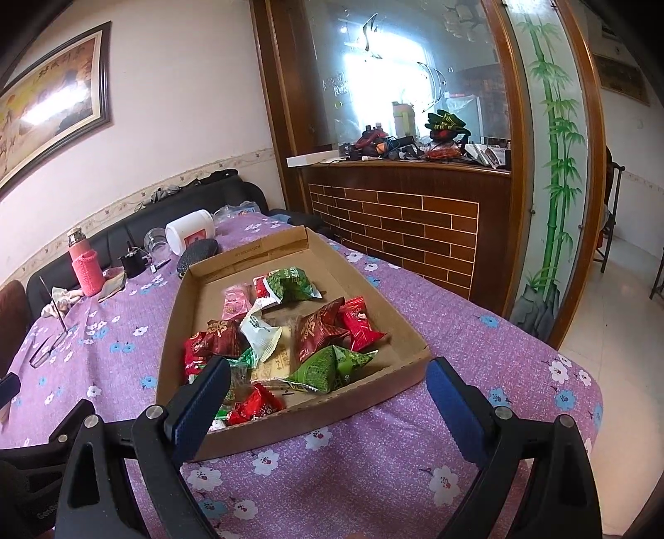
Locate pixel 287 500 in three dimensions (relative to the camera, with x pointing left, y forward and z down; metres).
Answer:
(0.025, 0.116, 0.134)

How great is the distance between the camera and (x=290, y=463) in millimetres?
141

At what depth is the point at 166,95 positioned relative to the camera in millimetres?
1113

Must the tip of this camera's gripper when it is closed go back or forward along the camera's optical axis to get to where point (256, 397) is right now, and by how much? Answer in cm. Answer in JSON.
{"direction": "forward", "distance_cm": 4.1}

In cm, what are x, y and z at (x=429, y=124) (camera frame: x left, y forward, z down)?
(-36.7, 73.2, -58.5)

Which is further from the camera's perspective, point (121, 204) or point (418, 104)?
point (121, 204)

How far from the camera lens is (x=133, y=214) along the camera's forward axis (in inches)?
49.05

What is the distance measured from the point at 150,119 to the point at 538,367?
2.07m

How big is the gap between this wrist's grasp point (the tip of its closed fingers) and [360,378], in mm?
72

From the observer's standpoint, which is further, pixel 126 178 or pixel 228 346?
pixel 126 178

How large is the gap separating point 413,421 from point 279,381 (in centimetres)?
10.7

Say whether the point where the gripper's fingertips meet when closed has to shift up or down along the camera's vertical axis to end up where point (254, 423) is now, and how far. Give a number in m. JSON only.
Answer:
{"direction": "down", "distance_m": 0.046}

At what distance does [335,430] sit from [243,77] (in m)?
2.16

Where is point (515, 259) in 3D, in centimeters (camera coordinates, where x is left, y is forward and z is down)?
(-59.8, 65.2, -8.5)

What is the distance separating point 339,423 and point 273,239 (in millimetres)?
303

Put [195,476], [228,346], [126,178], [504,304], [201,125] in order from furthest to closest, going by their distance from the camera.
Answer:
[201,125], [126,178], [504,304], [228,346], [195,476]

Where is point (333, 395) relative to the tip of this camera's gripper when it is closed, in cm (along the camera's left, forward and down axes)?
(-0.2, 1.6, 3.0)

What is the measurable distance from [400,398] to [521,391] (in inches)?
3.93

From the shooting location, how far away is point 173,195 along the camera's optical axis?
1.36m

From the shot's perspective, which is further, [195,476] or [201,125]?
[201,125]

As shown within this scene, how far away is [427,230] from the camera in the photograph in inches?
33.58

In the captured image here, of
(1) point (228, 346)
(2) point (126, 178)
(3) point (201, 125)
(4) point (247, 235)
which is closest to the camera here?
(1) point (228, 346)

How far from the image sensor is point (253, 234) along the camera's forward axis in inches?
21.54

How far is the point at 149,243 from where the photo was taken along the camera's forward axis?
1.742ft

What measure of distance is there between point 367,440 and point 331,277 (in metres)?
0.22

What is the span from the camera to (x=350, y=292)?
11.44 inches

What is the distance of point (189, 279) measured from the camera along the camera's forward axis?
352 mm
